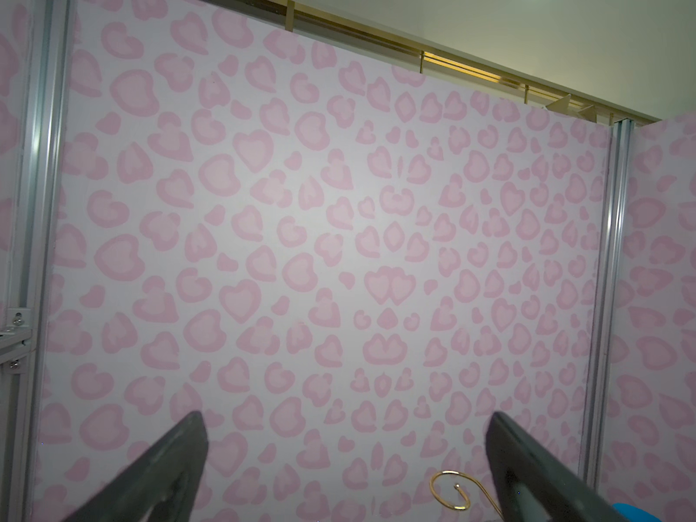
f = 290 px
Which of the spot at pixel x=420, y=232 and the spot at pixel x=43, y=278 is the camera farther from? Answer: The spot at pixel x=420, y=232.
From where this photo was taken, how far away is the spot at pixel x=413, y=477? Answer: 25.4 in.
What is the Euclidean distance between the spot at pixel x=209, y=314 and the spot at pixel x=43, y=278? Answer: 9.4 in.
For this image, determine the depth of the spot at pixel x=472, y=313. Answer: 27.2 in.
